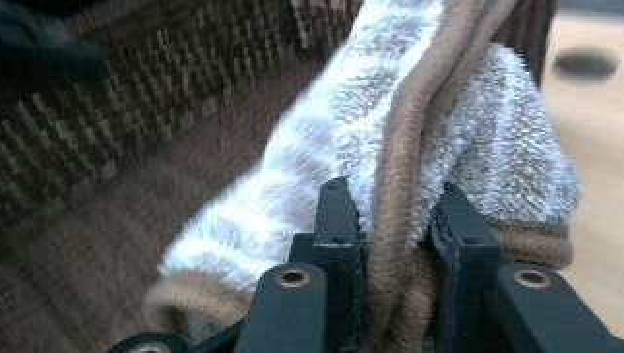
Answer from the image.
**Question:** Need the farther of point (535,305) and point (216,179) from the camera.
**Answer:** Point (216,179).

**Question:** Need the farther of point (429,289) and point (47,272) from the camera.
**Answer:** Point (47,272).

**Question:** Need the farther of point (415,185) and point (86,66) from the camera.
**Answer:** Point (86,66).

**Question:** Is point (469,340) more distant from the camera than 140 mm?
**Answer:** No.

